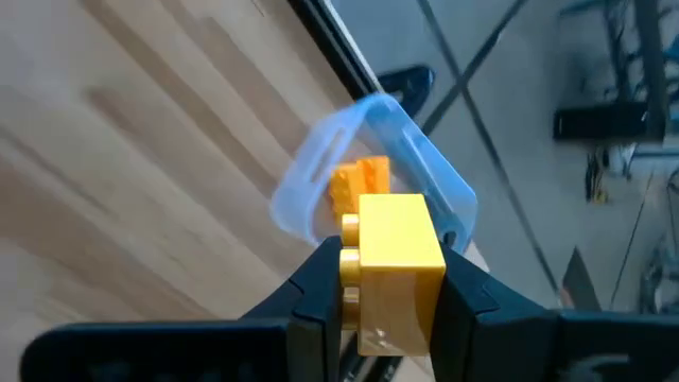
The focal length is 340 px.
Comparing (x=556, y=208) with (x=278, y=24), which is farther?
(x=556, y=208)

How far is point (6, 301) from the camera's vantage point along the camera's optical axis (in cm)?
21.0

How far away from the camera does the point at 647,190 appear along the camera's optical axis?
153.00 inches

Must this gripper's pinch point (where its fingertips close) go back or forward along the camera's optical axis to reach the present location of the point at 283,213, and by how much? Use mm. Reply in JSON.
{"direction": "forward", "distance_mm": 191}

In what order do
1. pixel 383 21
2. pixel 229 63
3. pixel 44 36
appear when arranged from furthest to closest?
pixel 383 21 > pixel 229 63 > pixel 44 36

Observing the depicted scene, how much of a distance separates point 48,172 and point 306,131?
0.198m

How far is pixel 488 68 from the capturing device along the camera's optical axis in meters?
2.133

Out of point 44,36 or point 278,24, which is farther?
point 278,24

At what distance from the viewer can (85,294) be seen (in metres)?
0.234

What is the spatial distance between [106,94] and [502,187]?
7.858ft

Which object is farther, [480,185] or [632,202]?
[632,202]

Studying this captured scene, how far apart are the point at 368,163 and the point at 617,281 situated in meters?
4.832

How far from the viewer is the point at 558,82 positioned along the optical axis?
276.5 centimetres

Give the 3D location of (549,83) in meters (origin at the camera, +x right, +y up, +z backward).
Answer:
(1.590, 0.847, -2.661)

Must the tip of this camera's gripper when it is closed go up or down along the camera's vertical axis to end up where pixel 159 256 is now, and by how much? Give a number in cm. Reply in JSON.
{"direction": "down", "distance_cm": 3.1}

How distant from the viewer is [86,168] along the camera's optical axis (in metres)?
0.231

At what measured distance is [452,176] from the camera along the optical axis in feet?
1.174

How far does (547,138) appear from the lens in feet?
8.837

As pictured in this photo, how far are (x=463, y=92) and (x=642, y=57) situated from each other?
1.748 m

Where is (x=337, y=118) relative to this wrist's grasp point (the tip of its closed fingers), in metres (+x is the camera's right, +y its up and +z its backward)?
(-0.017, 0.084, -0.200)

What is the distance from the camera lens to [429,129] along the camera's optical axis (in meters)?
1.810

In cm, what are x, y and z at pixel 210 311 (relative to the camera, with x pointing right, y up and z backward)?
(-11.4, -10.1, -28.9)

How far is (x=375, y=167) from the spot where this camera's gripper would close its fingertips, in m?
0.244

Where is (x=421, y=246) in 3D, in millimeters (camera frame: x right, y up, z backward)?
(19, -14, -85)

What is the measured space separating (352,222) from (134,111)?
0.223m

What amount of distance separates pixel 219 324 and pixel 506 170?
2550mm

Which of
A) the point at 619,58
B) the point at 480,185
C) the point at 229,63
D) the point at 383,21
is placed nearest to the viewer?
the point at 229,63
